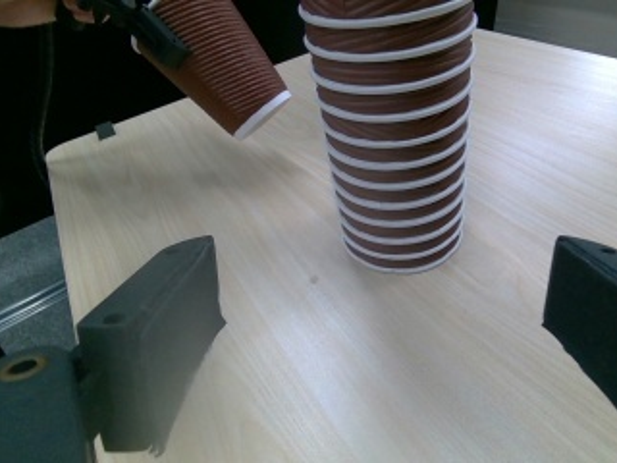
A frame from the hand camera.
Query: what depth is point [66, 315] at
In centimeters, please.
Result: 124.2 centimeters
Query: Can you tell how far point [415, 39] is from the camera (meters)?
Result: 0.180 meters
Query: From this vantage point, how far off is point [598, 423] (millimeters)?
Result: 184 millimeters
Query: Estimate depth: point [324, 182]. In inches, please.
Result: 14.6 inches
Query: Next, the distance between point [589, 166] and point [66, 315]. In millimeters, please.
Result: 1326 millimeters
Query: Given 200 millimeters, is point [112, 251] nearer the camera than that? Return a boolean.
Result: false
